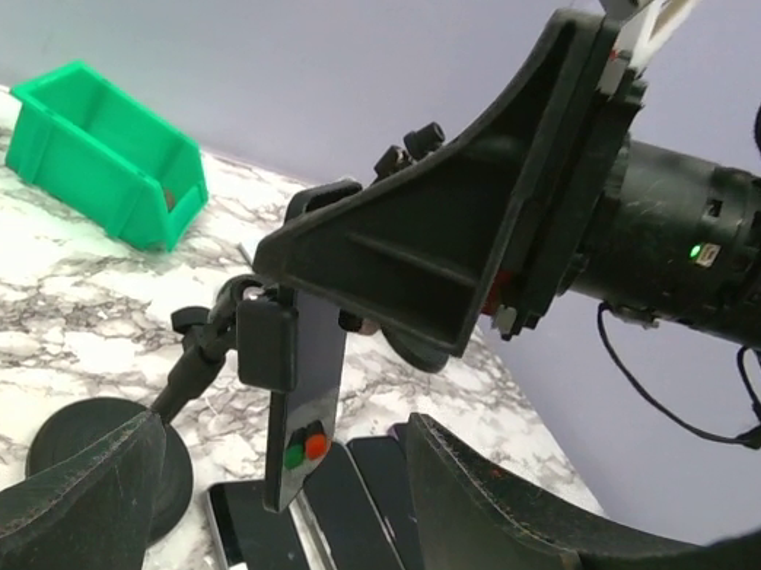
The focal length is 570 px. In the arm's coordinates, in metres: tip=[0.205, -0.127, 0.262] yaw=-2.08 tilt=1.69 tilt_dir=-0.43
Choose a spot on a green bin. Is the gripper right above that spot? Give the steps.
Green bin: pixel (88, 143)
Going straight down, the gripper lands: below the picture
Error right in the picture ≈ -0.112 m
Error up in the picture ≈ 0.389 m
Picture right, in the arm's axes = (cos(yaw), sin(yaw)) = (cos(-2.08), sin(-2.08)) = (-0.487, -0.873)
Picture up, in the arm's axes = (-sin(yaw), cos(yaw)) = (0.873, -0.487)
Move = error right × picture right + error up × picture up = -0.112 × (-0.487, -0.873) + 0.389 × (0.873, -0.487) = (0.394, -0.092) m
Goal = tip + move = (0.205, -0.127) + (0.394, -0.092) = (0.599, -0.219) m
Distance to move = √(0.394² + (-0.092)²) = 0.405 m
Lined up (within 0.02 m)? 0.405 ≥ 0.02, so no
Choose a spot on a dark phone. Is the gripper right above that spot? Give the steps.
Dark phone: pixel (379, 457)
Going straight down, the gripper lands: below the picture
Error right in the picture ≈ 0.246 m
Error up in the picture ≈ 0.252 m
Picture right, in the arm's axes = (cos(yaw), sin(yaw)) = (cos(-2.08), sin(-2.08)) = (-0.487, -0.873)
Picture up, in the arm's axes = (-sin(yaw), cos(yaw)) = (0.873, -0.487)
Move = error right × picture right + error up × picture up = 0.246 × (-0.487, -0.873) + 0.252 × (0.873, -0.487) = (0.100, -0.337) m
Goal = tip + move = (0.205, -0.127) + (0.100, -0.337) = (0.305, -0.464) m
Distance to move = √(0.100² + (-0.337)²) = 0.352 m
Lined up (within 0.02 m)? 0.352 ≥ 0.02, so no
